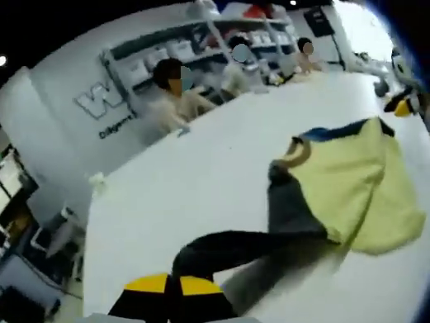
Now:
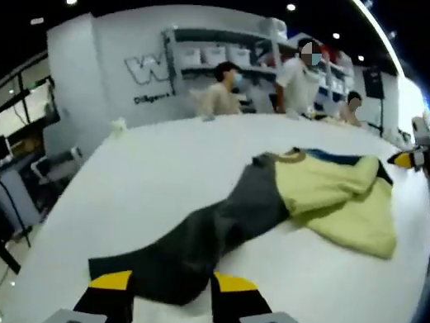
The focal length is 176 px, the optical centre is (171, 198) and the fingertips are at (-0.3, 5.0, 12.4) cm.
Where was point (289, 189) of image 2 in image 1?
[322, 208]
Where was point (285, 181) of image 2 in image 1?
[311, 198]
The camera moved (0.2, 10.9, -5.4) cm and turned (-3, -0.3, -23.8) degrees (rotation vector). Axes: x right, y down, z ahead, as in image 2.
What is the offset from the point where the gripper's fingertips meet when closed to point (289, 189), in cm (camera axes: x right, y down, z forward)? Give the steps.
Match in image 1: (322, 208)
Lens distortion: too large to triangulate
Depth ≈ 24.3 cm
Right of the camera ≈ 19.5 cm
Down from the camera ≈ -1.5 cm
From the fingertips = (right, down, depth) − fingertips = (19.5, -1.5, 24.3) − (-0.3, 5.0, 12.4) = (19.8, -6.5, 11.9) cm
If I closed now, would that point be between the fingertips? no
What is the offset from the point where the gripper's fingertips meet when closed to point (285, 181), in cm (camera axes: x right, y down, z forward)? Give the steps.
Match in image 1: (311, 198)
Lens distortion: too large to triangulate
Depth ≈ 26.4 cm
Right of the camera ≈ 20.2 cm
Down from the camera ≈ -3.0 cm
From the fingertips = (right, down, depth) − fingertips = (20.2, -3.0, 26.4) − (-0.3, 5.0, 12.4) = (20.5, -8.0, 14.0) cm
If I closed now, would that point be between the fingertips? no
